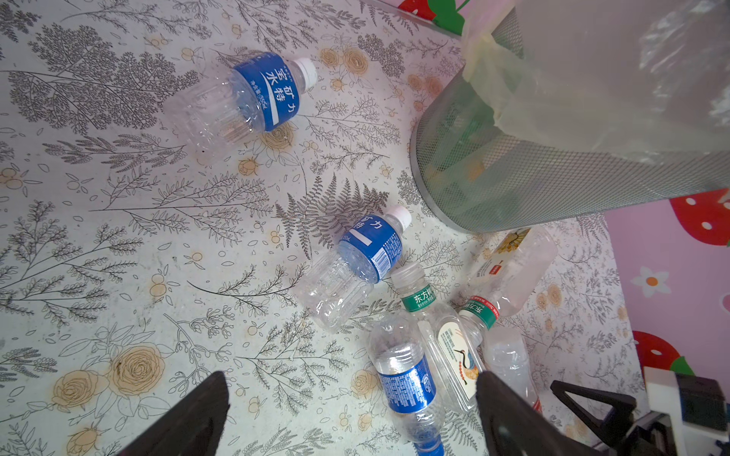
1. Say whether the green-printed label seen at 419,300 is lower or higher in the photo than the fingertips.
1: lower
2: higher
2
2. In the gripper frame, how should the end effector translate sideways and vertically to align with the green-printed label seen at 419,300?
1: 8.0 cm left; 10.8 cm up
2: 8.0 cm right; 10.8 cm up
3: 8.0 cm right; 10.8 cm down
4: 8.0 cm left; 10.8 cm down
3
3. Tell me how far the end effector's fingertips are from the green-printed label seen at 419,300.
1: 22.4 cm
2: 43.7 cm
1
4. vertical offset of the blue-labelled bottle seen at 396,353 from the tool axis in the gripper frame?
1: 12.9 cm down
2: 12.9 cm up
1
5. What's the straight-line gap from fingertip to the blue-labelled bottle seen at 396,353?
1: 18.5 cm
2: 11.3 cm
1
